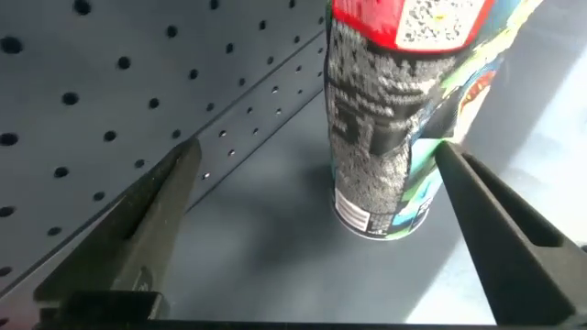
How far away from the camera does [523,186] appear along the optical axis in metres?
0.215

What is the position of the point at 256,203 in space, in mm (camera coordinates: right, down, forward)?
(-26, 25, 213)

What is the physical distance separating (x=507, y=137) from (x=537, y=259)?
20.1 cm

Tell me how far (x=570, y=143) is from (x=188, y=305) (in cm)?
30.2

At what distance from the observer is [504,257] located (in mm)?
85

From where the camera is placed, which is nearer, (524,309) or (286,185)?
(524,309)

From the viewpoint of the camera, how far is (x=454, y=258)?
19.0 cm

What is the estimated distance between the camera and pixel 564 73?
0.268 metres

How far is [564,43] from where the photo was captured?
11.36 inches

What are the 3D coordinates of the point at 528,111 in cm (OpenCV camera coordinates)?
(19.7, -4.8, 24.9)

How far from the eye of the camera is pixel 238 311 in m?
0.178

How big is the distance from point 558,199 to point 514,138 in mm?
54

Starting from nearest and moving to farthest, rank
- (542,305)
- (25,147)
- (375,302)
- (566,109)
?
(542,305), (25,147), (375,302), (566,109)

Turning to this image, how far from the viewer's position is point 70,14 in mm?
97

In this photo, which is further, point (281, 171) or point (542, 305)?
point (281, 171)

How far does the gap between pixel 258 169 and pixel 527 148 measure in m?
0.209

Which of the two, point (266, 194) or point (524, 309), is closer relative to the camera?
point (524, 309)

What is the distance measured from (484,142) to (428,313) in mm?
142

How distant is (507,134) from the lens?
238mm

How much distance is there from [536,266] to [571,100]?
0.264 m

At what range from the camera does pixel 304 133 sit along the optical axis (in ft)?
0.790

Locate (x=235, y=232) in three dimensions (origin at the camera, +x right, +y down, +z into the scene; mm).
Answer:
(-39, 43, 203)

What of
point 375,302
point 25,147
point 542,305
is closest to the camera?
point 542,305
